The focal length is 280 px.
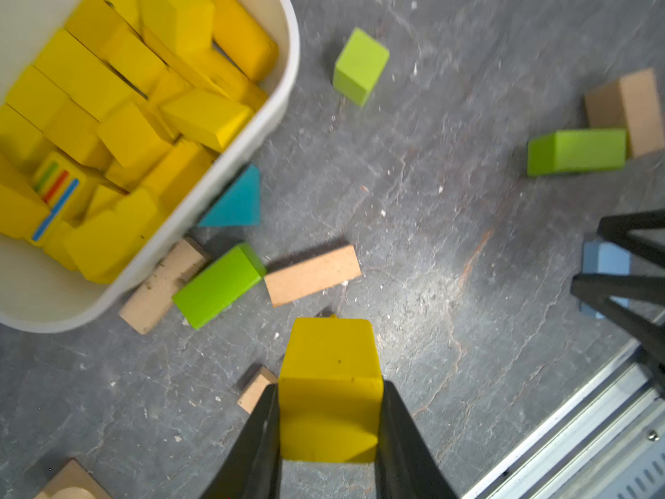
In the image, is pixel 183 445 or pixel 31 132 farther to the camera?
pixel 183 445

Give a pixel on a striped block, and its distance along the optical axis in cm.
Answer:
(56, 185), 18.3 cm

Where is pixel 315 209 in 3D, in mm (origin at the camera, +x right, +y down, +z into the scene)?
(-14, -31, 227)

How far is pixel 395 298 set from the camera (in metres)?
0.240

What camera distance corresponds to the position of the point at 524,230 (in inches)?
9.63

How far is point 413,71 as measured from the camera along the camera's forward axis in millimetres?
225

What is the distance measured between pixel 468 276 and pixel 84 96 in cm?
31.2

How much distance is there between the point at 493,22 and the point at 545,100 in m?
0.075

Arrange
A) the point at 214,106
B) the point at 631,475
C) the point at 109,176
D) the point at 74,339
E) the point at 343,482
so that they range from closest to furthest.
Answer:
the point at 214,106, the point at 109,176, the point at 74,339, the point at 343,482, the point at 631,475

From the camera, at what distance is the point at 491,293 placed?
0.247 metres

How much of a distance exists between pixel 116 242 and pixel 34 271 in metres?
0.065

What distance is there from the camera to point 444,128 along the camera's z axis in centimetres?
23.1

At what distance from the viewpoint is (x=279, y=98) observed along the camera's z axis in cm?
15.8

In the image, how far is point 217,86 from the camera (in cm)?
18.7

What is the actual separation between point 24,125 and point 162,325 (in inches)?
6.19

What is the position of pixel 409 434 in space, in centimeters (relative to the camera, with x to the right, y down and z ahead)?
(1.9, 4.4, 7.2)

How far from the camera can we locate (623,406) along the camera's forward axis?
0.270 m

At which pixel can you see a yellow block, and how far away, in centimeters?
(329,354), 8.7 centimeters
